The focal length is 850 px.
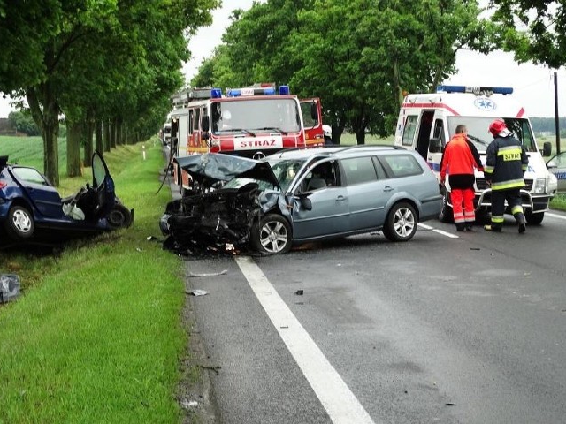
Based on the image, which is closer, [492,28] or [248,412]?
[248,412]

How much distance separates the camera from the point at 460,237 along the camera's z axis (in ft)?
48.4

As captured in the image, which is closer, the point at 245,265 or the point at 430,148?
the point at 245,265

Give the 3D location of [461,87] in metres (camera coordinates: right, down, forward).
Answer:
(3.82, -2.67, 18.42)

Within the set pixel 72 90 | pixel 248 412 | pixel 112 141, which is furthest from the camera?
pixel 112 141

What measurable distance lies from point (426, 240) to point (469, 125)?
13.9 feet

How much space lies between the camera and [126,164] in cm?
5401

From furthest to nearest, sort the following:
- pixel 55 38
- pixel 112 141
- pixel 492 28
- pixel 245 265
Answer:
1. pixel 112 141
2. pixel 492 28
3. pixel 55 38
4. pixel 245 265

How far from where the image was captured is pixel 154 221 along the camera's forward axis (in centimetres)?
1734

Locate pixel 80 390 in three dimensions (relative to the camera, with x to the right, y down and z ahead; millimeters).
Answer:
(-1303, 1150, 5424)

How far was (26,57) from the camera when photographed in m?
12.8

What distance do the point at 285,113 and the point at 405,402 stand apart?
1369 cm

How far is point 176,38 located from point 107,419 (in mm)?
26449

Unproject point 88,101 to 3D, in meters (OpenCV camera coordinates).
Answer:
(-6.83, -3.91, 29.73)

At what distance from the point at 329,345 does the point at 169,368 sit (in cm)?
159

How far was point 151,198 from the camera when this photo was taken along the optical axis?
2368 cm

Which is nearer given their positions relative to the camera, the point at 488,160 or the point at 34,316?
the point at 34,316

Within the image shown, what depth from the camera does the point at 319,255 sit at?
1275cm

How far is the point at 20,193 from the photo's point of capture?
1335cm

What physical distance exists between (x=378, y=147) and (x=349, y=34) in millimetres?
33734

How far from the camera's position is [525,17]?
20.6 meters

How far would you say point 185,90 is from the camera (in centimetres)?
2494

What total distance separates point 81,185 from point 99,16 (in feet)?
39.4
